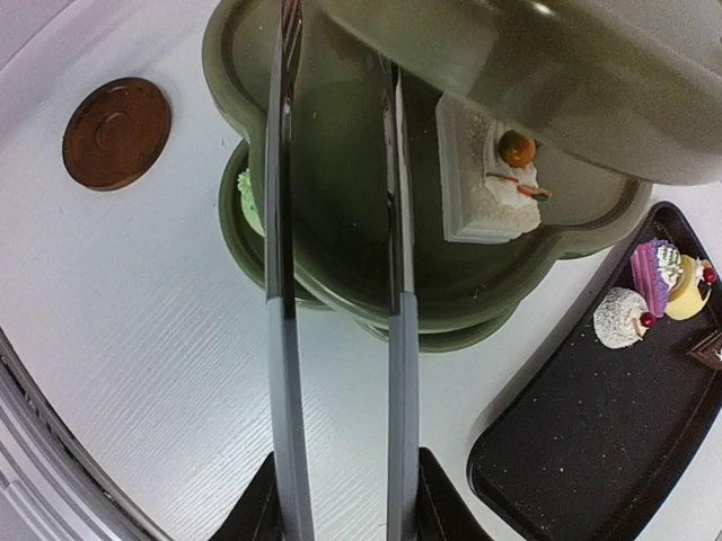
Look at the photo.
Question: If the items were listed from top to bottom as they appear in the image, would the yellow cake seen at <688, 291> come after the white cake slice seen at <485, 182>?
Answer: yes

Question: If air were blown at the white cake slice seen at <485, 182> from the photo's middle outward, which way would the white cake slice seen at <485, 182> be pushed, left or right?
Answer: right

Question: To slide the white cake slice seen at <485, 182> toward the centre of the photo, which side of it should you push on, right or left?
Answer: right

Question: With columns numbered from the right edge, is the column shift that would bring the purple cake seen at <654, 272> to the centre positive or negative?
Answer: positive

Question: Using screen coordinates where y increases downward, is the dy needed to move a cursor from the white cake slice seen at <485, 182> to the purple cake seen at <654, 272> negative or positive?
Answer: positive

